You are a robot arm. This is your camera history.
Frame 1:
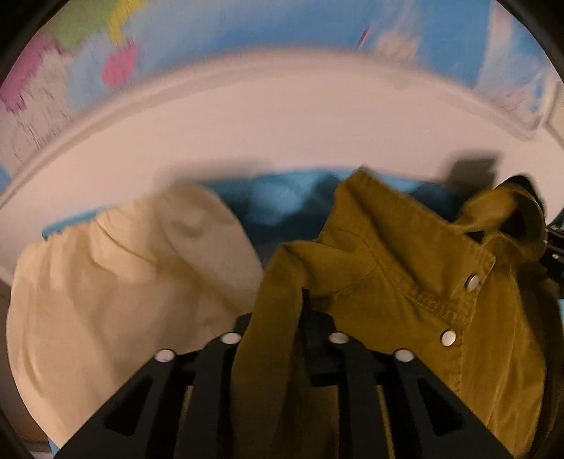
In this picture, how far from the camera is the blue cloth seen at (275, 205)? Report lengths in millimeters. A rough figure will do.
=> Depth: 156 mm.
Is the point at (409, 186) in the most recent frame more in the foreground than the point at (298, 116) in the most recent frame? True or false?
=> false
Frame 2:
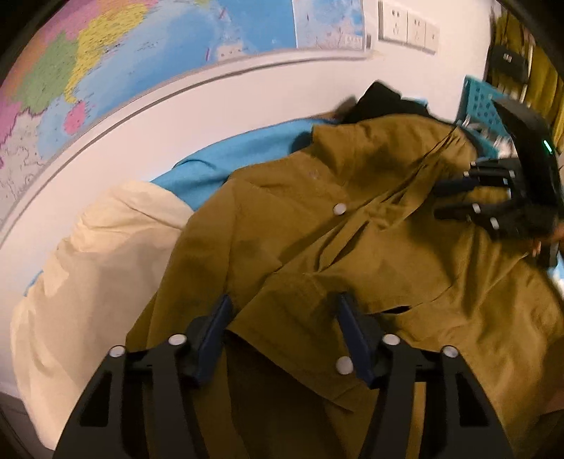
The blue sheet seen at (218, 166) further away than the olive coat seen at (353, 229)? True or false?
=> true
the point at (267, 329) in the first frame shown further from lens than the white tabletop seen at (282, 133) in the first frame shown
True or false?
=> false
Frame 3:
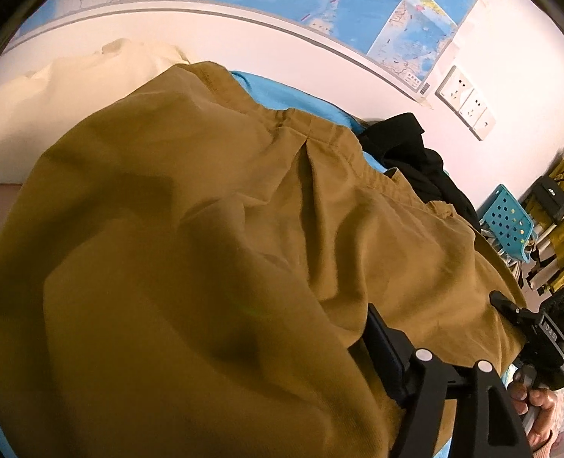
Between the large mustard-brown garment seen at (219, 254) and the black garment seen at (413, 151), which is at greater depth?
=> The black garment is deeper.
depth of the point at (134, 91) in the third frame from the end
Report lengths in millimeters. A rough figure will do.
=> Its depth is about 71 mm.
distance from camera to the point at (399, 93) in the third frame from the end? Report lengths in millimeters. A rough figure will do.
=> Somewhere near 89 mm.
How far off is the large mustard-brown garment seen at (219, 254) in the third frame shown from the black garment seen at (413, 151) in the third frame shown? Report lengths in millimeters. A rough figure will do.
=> Somewhere around 328 mm.
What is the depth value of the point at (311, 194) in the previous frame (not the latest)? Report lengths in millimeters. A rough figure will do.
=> The camera is 215 mm from the point at (311, 194) in the previous frame (not the latest).
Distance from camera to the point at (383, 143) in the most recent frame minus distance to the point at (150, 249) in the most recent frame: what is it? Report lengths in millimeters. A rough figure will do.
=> It's 230 mm farther away.
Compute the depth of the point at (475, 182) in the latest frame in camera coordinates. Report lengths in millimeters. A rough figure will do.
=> 512 mm, roughly.
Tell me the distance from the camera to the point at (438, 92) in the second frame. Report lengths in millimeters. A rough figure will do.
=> Roughly 368 mm.
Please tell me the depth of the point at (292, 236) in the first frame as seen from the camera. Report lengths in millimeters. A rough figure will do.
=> 169 mm or so.
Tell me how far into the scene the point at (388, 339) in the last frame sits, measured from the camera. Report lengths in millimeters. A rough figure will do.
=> Depth: 78 mm.
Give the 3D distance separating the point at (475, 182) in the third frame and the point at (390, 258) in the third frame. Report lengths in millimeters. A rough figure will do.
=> Estimated: 670 mm.
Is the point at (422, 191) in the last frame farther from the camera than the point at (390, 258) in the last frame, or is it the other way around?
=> I think the point at (422, 191) in the last frame.
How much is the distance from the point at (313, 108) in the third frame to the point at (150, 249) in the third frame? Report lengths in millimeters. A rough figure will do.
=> Estimated: 317 mm.
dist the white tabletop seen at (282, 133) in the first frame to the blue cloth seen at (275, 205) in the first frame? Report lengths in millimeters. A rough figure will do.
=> 54 mm
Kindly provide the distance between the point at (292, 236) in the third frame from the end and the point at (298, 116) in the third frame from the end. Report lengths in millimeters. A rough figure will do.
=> Just about 91 mm.
